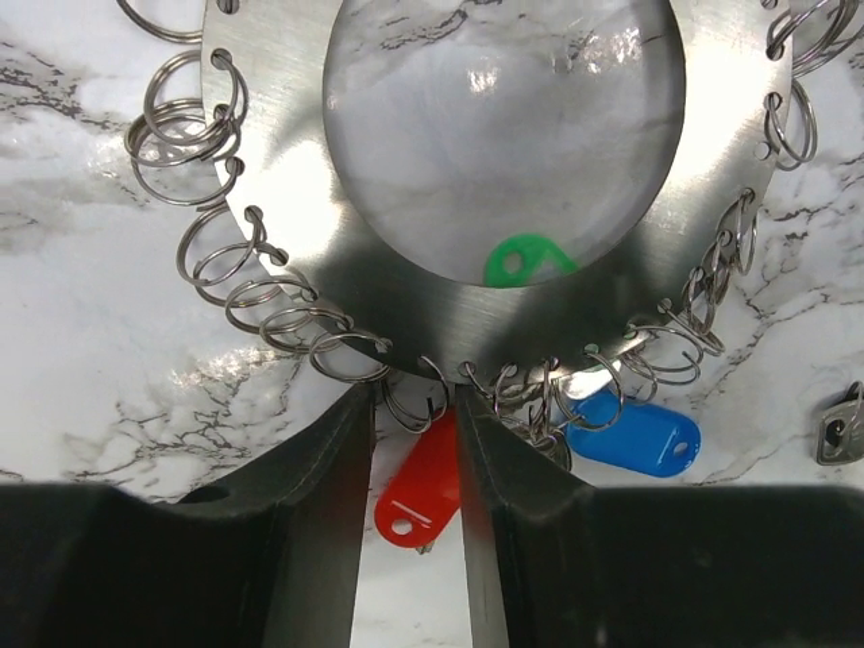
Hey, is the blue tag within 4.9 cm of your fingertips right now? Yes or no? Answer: no
